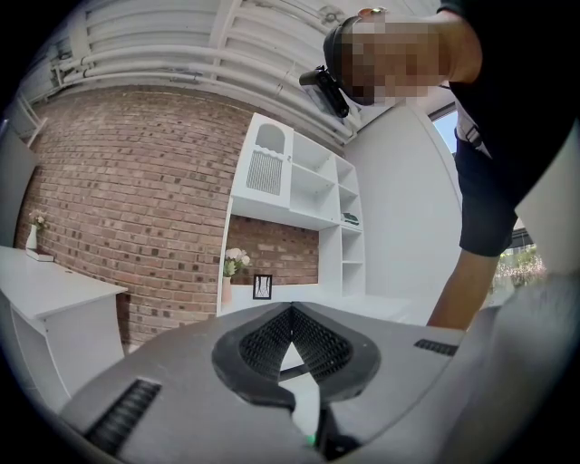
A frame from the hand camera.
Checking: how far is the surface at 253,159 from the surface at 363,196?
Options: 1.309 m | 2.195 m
1.309 m
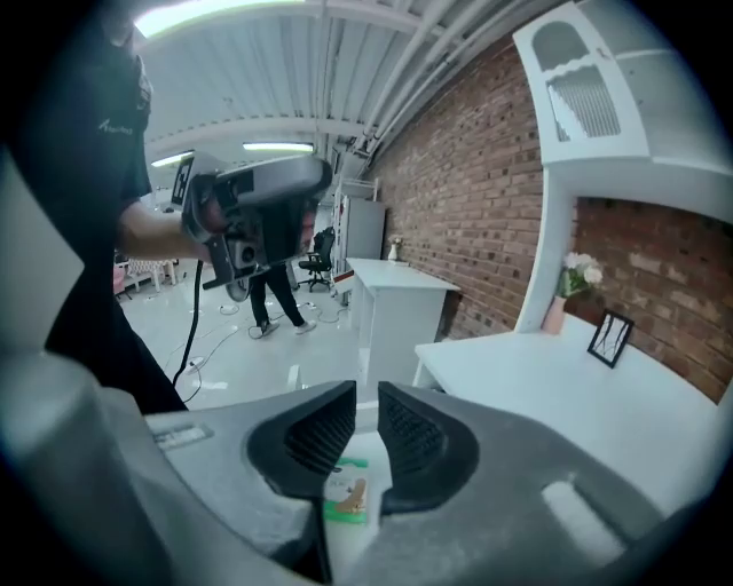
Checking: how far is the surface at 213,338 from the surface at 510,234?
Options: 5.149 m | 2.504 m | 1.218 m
2.504 m
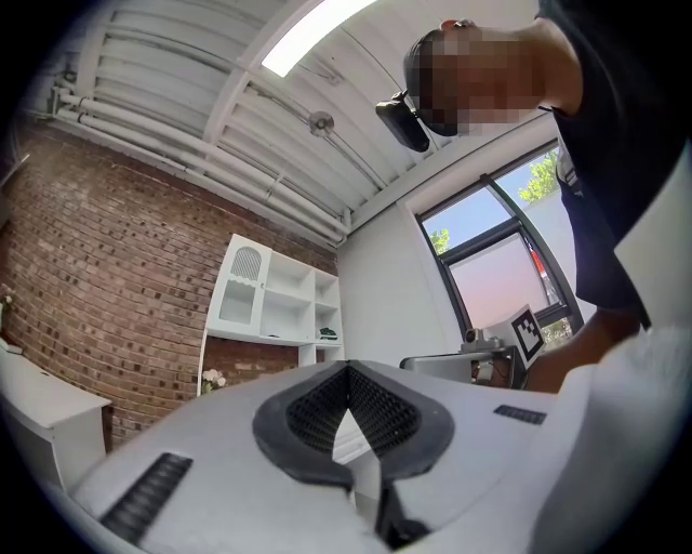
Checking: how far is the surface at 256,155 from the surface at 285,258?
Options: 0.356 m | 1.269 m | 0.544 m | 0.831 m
1.269 m
